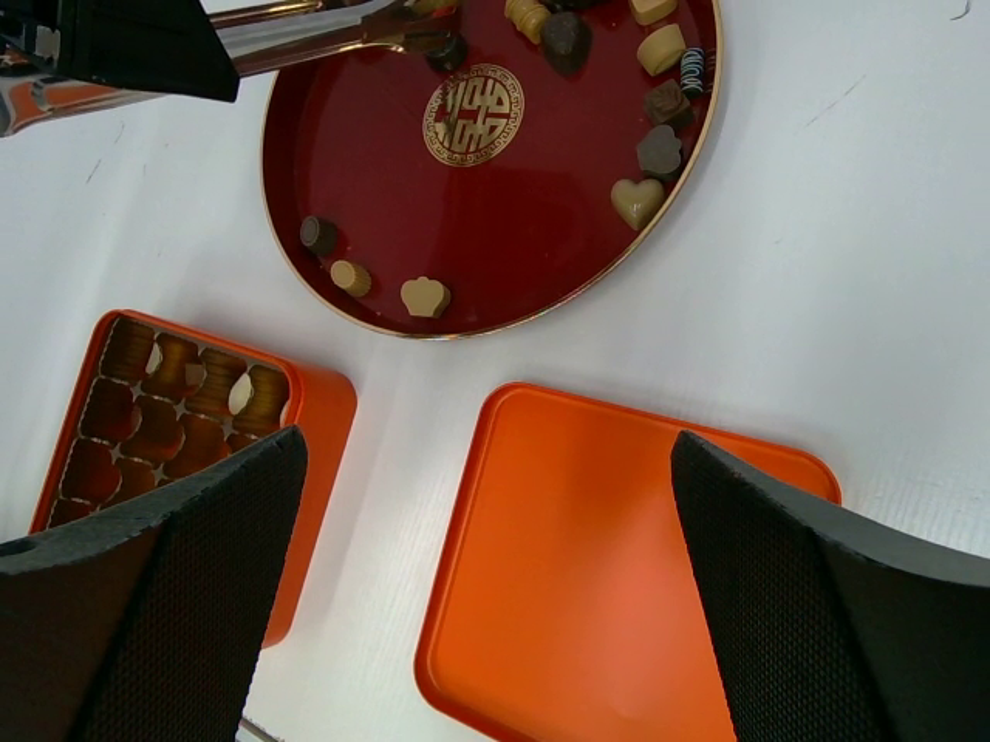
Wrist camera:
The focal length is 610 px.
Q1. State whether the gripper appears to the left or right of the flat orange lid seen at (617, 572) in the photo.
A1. Left

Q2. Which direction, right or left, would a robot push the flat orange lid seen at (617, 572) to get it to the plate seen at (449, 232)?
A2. Left

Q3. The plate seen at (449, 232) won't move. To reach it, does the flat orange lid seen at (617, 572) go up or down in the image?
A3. Up

